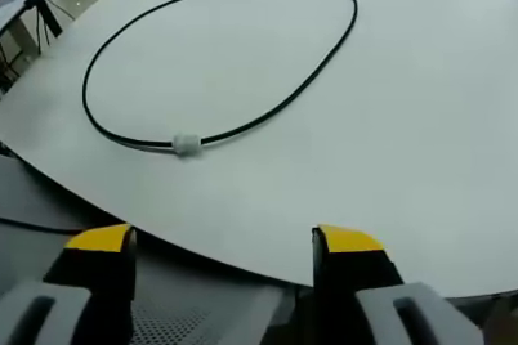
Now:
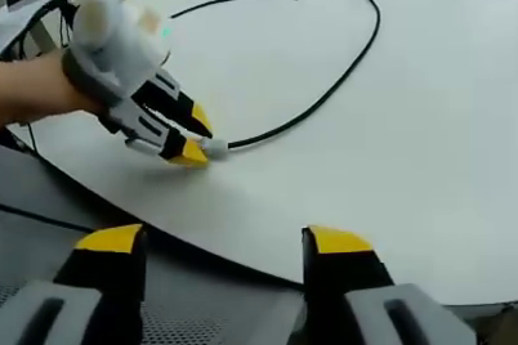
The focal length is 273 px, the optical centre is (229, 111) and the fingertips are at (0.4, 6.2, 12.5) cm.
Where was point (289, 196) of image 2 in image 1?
[268, 190]
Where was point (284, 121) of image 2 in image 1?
[259, 114]
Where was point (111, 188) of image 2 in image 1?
[93, 189]
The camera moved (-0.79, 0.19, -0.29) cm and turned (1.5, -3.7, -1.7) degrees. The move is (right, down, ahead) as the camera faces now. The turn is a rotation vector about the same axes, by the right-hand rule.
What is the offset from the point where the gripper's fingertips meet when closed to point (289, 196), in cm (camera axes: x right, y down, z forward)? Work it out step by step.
Match in image 1: (268, 190)
Lens distortion: small
Without the rotation = (268, 190) rotated by (-1.5, 3.7, 1.7) degrees = (284, 200)
Disparity in x = 284 - 289 = -5 px, too small to triangulate
Depth by eye: about 25.8 cm
Right of the camera: about 6.0 cm
Down from the camera: about 8.4 cm
From the fingertips = (right, down, depth) - fingertips = (6.0, 8.4, 25.8) - (0.4, 6.2, 12.5) = (5.6, 2.2, 13.3) cm
Between the fingers? no
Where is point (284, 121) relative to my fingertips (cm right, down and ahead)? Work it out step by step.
Match in image 1: (259, 114)
Lens distortion: small
Without the rotation = (259, 114) rotated by (-1.5, 3.7, 1.7) degrees = (277, 122)
Disparity in x = 277 - 284 = -7 px, too small to triangulate
Depth by eye: about 32.2 cm
Right of the camera = (x - centre x) * depth / focal length = (284 - 229) * 32.2 / 273 = 6.5 cm
Down from the camera = (y - centre y) * depth / focal length = (121 - 111) * 32.2 / 273 = 1.2 cm
From the fingertips = (right, down, depth) - fingertips = (6.5, 1.2, 32.2) - (0.4, 6.2, 12.5) = (6.1, -5.0, 19.7) cm
Between the fingers? no
